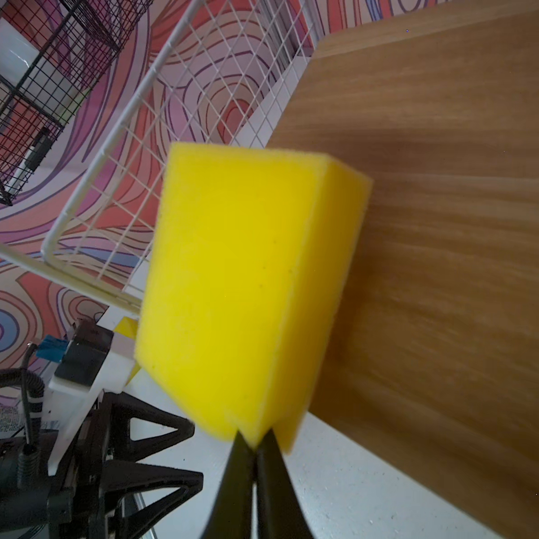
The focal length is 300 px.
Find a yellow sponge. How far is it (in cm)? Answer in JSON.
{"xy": [259, 219], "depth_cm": 8.4}
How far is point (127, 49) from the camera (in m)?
0.507
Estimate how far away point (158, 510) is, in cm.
23.0
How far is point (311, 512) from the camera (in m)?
0.305
